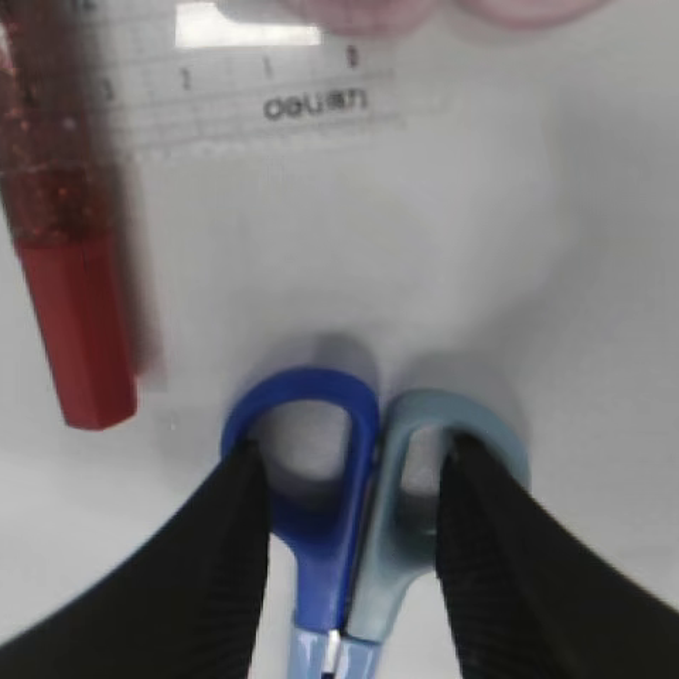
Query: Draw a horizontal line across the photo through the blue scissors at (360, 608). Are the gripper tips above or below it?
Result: above
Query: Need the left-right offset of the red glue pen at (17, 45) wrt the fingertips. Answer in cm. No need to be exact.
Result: left by 4
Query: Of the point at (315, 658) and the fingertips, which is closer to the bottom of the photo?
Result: the point at (315, 658)
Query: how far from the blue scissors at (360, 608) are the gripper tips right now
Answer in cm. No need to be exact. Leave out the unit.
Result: 3
